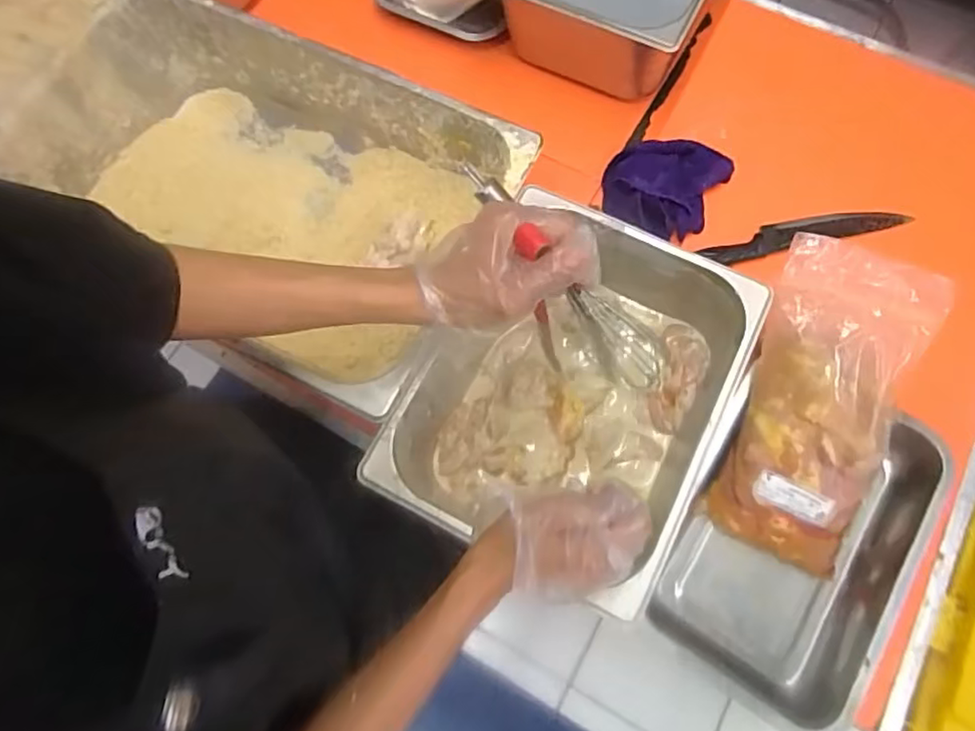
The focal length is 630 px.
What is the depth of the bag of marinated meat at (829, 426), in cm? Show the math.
Edge pixels: (879, 256), (759, 550)
Physical size ≈ 30.1 cm
Apparent size = √((879 − 759)² + (550 − 256)²) = 318 px
Distance = focal length × physical size / apparent size = 630 × 30.1 / 318 = 59.6 cm
